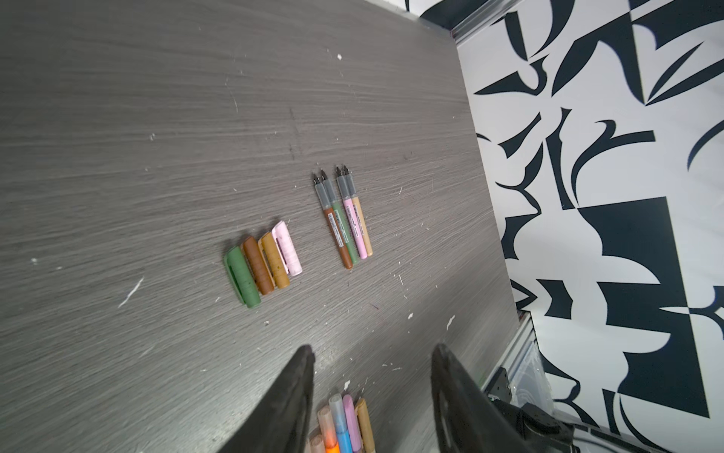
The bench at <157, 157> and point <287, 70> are 18.0 centimetres apart.
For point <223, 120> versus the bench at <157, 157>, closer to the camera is the bench at <157, 157>.
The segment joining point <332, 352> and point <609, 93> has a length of 67.8 centimetres.
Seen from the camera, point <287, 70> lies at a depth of 32.3 centimetres.
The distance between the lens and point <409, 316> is 40.5 centimetres.
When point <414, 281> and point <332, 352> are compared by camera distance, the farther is point <414, 281>.
